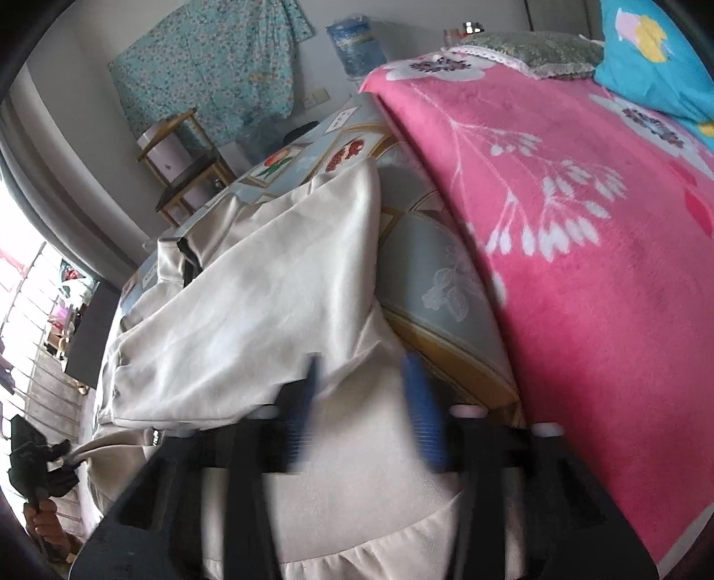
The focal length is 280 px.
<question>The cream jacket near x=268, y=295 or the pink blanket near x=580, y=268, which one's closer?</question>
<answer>pink blanket</answer>
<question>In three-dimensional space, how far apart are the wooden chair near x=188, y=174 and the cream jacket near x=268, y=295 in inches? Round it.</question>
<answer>54</answer>
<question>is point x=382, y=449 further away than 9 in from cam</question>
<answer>No.</answer>
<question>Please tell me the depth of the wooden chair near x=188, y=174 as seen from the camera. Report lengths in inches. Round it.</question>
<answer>44</answer>
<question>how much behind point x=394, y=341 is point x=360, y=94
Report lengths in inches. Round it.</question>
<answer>11</answer>
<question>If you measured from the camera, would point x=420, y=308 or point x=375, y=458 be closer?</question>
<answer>point x=375, y=458</answer>
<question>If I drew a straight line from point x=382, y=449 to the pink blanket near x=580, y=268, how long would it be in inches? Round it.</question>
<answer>6</answer>
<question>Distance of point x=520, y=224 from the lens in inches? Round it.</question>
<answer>6</answer>
